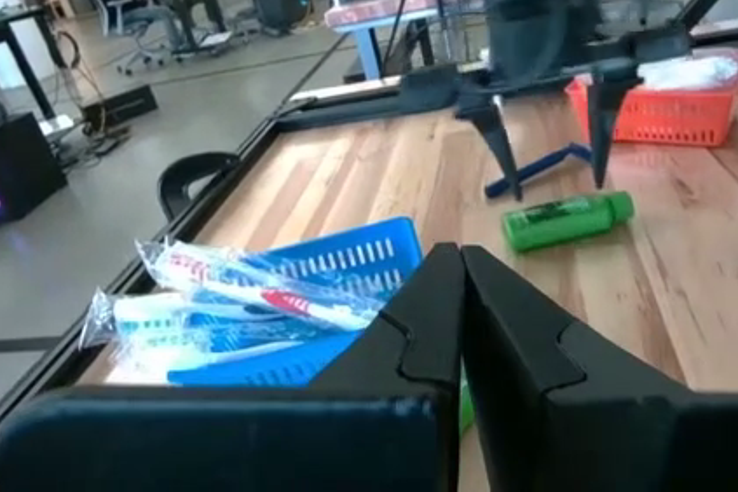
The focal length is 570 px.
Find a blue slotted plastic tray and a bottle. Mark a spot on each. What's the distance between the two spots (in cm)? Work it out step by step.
Blue slotted plastic tray: pixel (374, 253), depth ≈ 41.7 cm
Bottle: pixel (574, 218), depth ≈ 43.4 cm
Offset in the image plane ≈ 15.5 cm
Depth offset = 43.4 - 41.7 = 1.7 cm
Straight-line distance = √(offset in the image plane² + depth offset²) = √(15.5² + 1.7²) = 15.6 cm
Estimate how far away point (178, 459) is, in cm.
3.6
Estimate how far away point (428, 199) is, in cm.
55.5
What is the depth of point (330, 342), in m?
0.32
